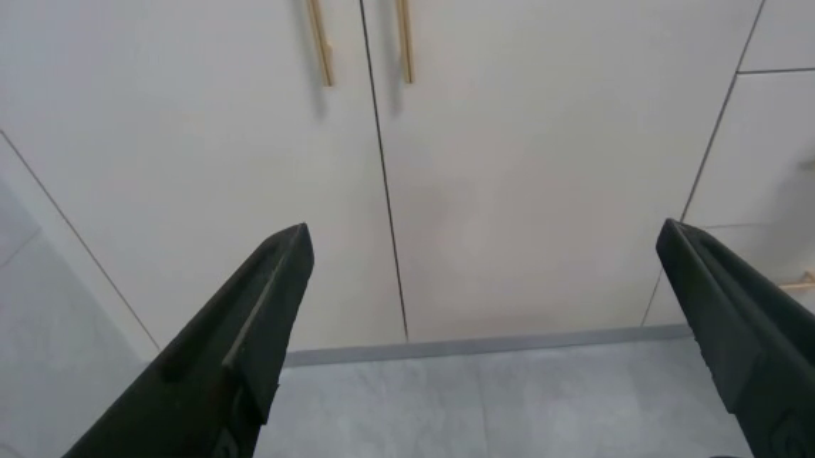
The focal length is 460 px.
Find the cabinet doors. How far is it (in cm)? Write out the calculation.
Position in the image: (541, 154)
Endpoints: (389, 169), (699, 169)
Size in the image = 699 - 389 = 310 px
True size ≈ 41.2 cm
Depth = focal length × true size / size in the image = 460 × 41.2 / 310 = 61.1 cm
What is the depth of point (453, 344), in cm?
91.8
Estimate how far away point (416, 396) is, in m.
0.873
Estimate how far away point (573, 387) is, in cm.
87.7
